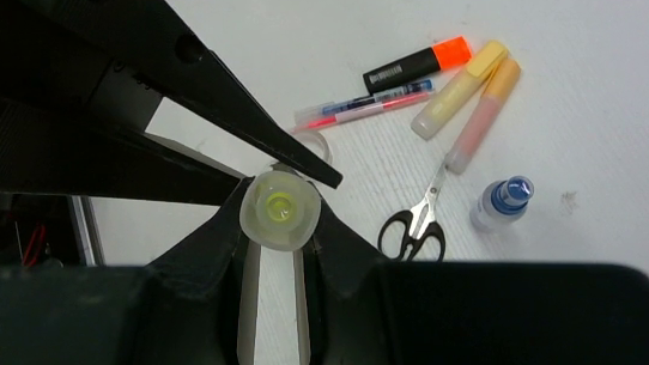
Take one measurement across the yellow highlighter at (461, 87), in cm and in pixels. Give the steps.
Real size ~ 11.6 cm
Opposite edges: (417, 133), (502, 46)
Apparent size = sqrt((502 - 417)**2 + (133 - 46)**2) = 122 px
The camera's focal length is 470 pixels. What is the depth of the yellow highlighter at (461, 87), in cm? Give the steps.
Distance from the camera = focal length * real size / apparent size = 470 * 11.6 / 122 = 44.7 cm
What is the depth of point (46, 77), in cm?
11.7
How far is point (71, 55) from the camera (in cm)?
12.1
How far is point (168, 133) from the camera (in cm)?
53.0
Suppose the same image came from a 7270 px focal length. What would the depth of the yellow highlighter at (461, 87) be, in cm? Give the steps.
Distance from the camera = focal length * real size / apparent size = 7270 * 11.6 / 122 = 691.2 cm
